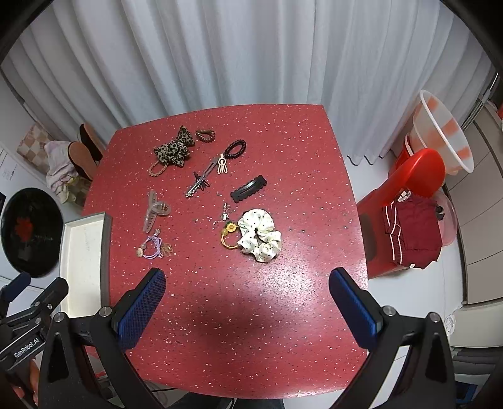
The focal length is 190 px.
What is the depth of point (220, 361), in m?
0.286
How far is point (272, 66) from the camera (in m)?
0.540
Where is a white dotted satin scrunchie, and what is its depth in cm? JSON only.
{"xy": [257, 220], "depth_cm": 34.7}
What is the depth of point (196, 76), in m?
0.570
